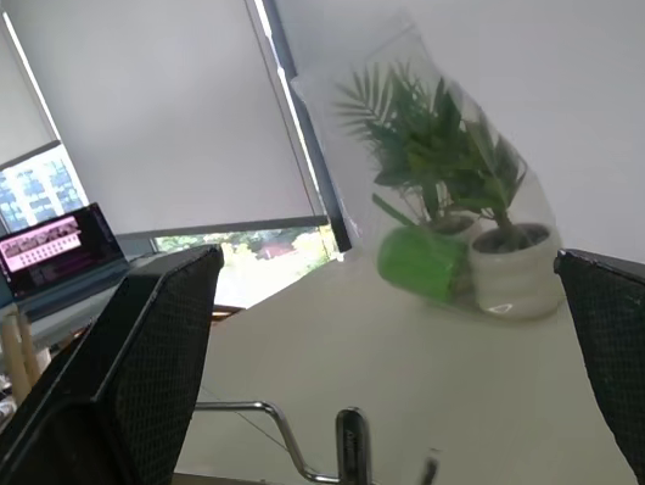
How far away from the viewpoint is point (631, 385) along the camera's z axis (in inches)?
3.06

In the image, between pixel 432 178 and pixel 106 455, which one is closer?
pixel 106 455

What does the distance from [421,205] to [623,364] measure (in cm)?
47.1

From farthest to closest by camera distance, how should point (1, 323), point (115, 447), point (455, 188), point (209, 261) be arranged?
point (455, 188) > point (1, 323) > point (209, 261) > point (115, 447)

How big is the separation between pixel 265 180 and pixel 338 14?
1.476ft

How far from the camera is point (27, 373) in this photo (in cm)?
23.4

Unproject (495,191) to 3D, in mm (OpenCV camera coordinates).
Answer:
(183, -53, 505)

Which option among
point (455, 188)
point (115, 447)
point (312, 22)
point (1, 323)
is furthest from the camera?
point (312, 22)

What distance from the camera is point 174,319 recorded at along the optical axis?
0.246ft

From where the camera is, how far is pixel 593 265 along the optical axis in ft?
0.290

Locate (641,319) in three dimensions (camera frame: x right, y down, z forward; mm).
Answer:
(49, 12, 74)

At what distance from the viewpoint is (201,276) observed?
0.088 m

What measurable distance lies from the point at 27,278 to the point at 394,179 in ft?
3.843

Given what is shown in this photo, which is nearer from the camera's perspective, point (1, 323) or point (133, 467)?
point (133, 467)

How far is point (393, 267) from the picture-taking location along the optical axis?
0.602 metres

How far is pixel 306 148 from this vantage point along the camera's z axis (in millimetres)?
1012

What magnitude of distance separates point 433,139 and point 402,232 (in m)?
0.127

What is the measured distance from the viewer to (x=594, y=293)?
3.46 inches

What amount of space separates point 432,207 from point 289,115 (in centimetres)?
56.9

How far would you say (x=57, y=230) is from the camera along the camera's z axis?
4.339 feet

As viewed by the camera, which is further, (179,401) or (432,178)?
(432,178)

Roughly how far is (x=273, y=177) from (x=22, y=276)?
759 mm

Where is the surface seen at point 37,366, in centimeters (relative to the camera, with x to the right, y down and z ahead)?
(-14.3, 6.2, 23.8)
